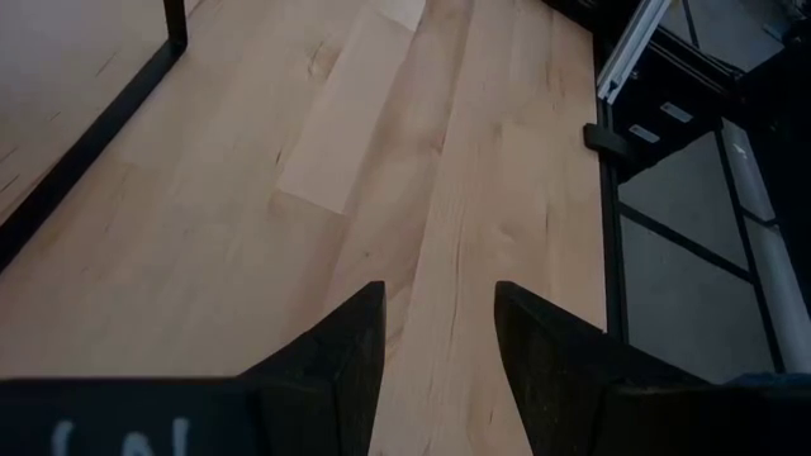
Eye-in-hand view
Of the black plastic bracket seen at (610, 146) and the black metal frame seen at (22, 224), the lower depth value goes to the black metal frame.
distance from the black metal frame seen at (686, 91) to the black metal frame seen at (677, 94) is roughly 1.0 centimetres
